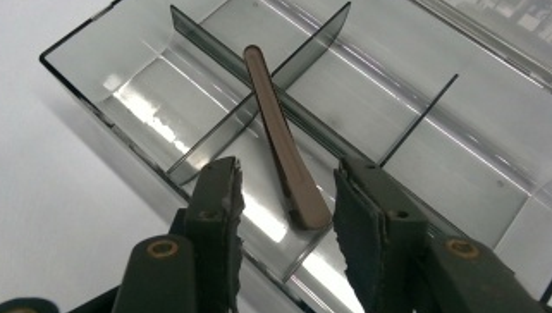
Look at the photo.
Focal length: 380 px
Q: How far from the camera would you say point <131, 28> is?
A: Roughly 16.3 centimeters.
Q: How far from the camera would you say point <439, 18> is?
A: Roughly 15.9 centimeters.
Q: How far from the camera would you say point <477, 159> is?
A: Roughly 18.0 centimeters.
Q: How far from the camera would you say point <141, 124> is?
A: Roughly 17.3 centimeters.
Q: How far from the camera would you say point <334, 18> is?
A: Roughly 17.9 centimeters.
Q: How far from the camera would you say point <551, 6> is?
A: Roughly 22.7 centimeters.
